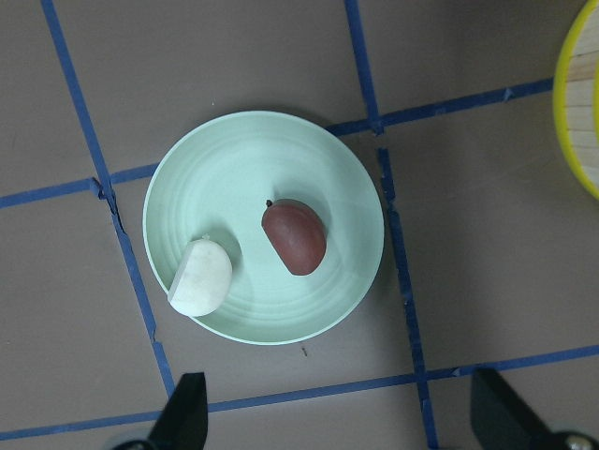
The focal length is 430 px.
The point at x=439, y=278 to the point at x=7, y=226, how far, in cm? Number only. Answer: 39.5
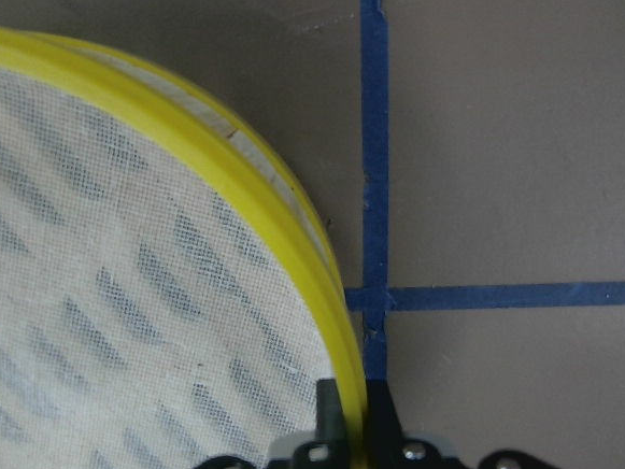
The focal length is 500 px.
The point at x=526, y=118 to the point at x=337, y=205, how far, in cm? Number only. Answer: 7.7
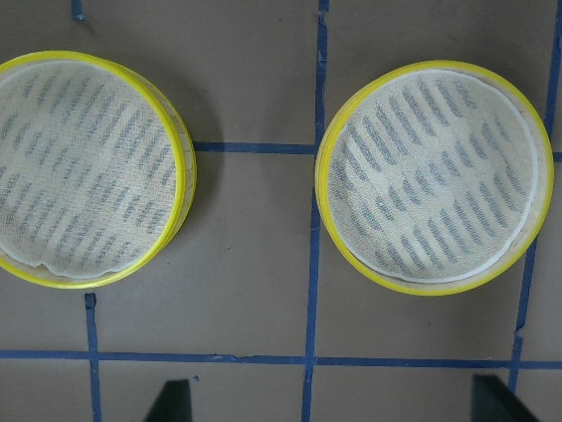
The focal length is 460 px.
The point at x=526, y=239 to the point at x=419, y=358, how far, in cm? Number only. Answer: 18.1
